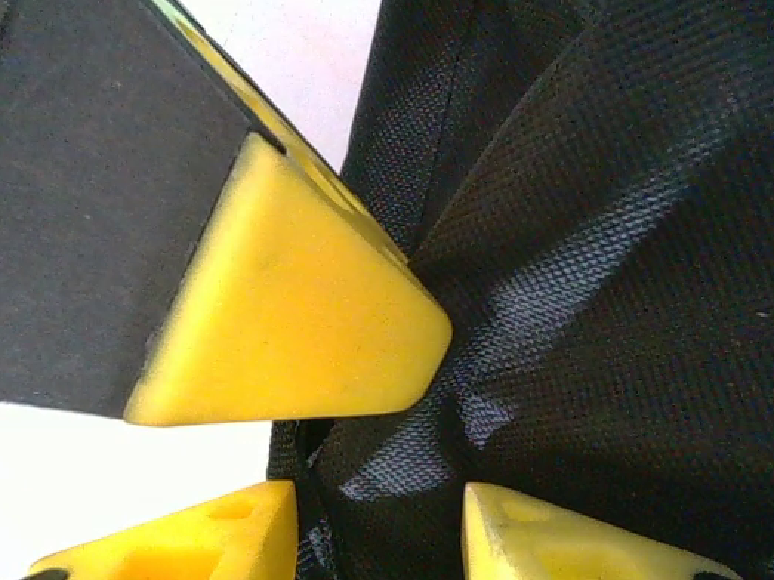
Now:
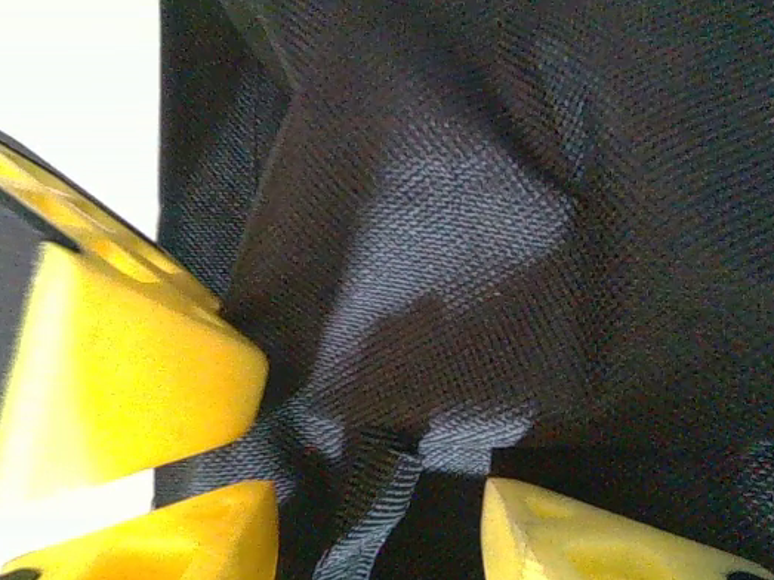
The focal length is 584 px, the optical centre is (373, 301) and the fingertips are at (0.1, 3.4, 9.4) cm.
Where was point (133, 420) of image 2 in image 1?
[299, 361]
